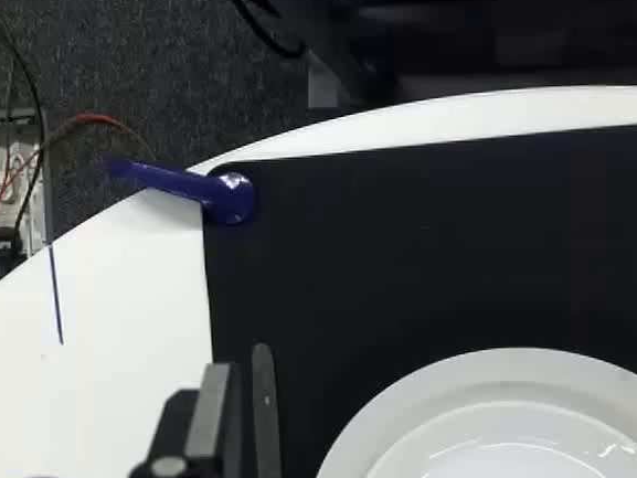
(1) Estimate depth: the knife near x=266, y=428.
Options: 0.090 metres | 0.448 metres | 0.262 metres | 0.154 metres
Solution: 0.448 metres
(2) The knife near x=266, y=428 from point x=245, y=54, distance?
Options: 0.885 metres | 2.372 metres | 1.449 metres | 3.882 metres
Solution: 0.885 metres
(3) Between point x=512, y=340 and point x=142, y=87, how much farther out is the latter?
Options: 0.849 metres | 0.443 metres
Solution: 0.849 metres
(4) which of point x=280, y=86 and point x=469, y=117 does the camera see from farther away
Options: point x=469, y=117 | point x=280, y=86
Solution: point x=280, y=86
